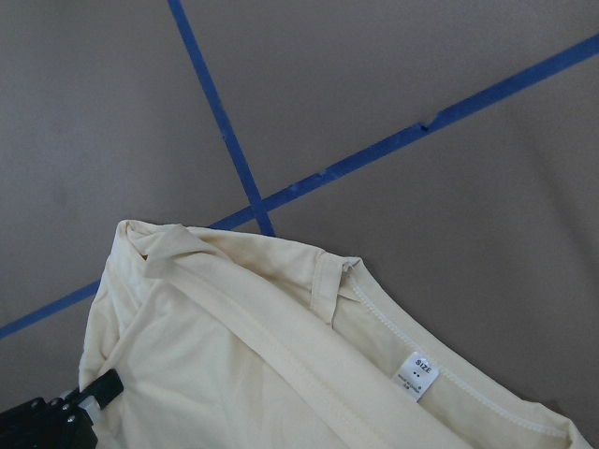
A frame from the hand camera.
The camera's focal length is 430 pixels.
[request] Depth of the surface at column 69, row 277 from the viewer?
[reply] Depth: 0.387 m.
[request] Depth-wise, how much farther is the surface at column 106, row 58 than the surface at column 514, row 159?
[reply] Looks like 0.112 m.
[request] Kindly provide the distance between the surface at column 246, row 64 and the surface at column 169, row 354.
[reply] About 0.229 m, straight-line.
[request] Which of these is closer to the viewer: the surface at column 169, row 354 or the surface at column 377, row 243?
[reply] The surface at column 377, row 243 is closer.
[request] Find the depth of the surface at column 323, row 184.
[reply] Somewhere near 0.295 m.
